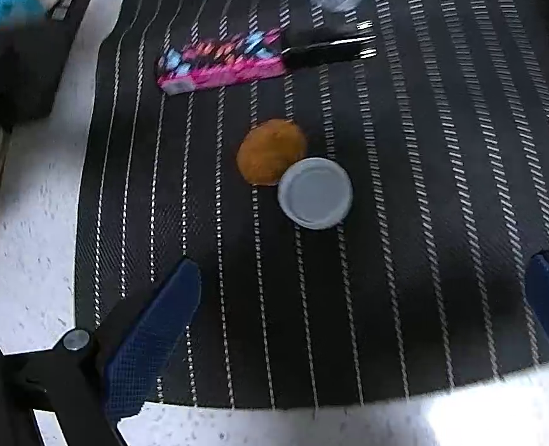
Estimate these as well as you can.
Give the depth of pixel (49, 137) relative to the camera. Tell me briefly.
Approximately 25.4 cm.
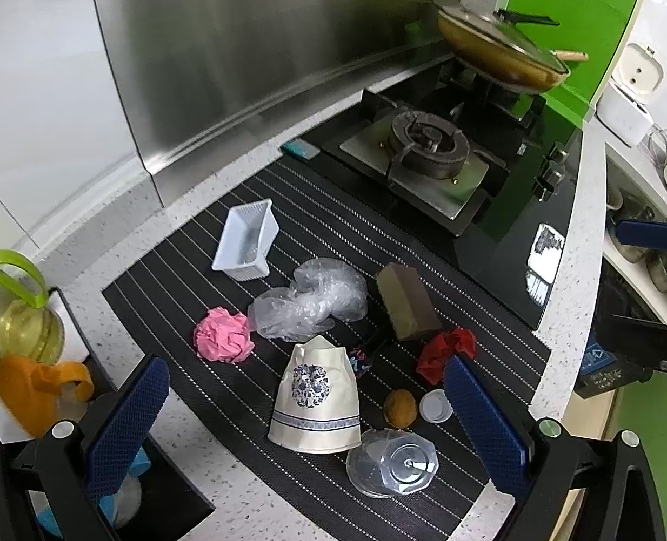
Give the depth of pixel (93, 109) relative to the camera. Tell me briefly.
Approximately 22.4 cm.
